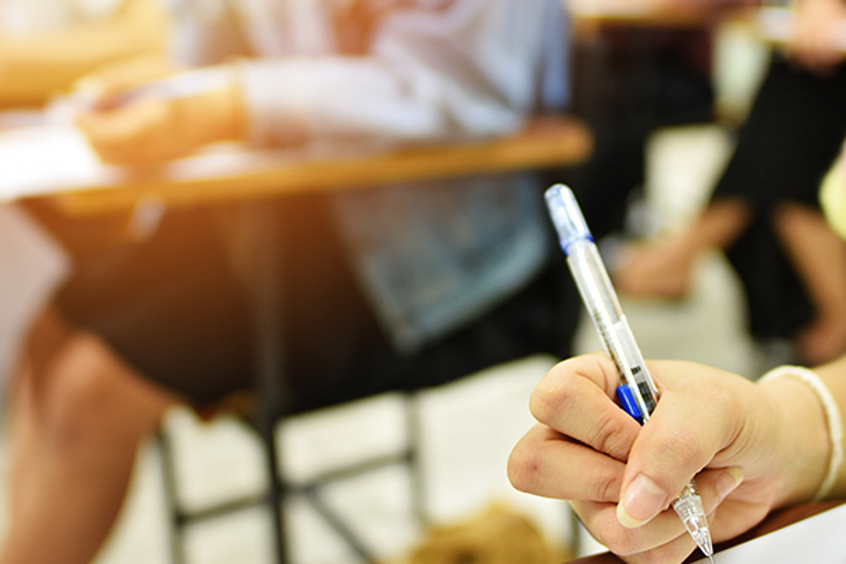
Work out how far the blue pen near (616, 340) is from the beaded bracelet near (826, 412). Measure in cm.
10.2 centimeters.
